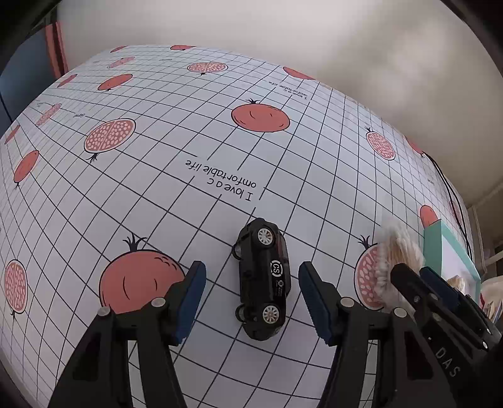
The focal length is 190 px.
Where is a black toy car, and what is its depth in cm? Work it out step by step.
Position in the image: (262, 277)
Opposite edges: (239, 281), (290, 277)
Size in pixels = sqrt((290 - 239)^2 + (281 - 277)^2) = 51 px
True size ≈ 3.0 cm
Distance = focal length * true size / size in pixels = 190 * 3.0 / 51 = 11.2 cm
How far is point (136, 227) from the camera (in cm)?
13.1
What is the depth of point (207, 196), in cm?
15.3
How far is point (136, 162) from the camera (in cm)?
15.6
